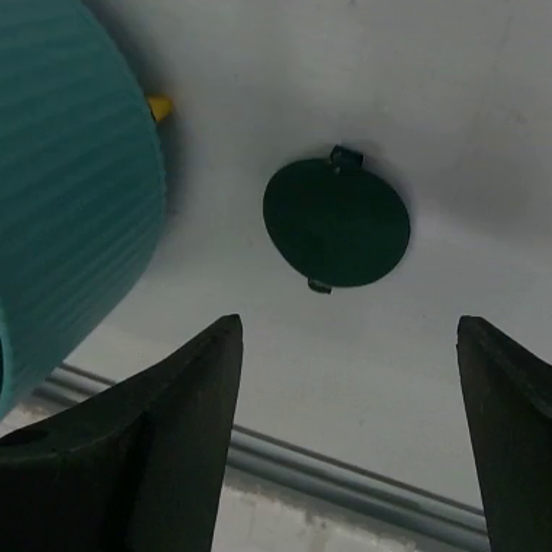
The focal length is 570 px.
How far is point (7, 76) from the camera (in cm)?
13.4
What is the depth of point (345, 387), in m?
0.244
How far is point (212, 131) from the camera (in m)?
0.200
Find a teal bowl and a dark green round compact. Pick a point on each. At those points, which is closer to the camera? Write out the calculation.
Teal bowl: at (13, 102), depth ~ 13.3 cm
Dark green round compact: at (336, 218), depth ~ 19.9 cm
Compare the depths: 13.3 < 19.9
Answer: teal bowl
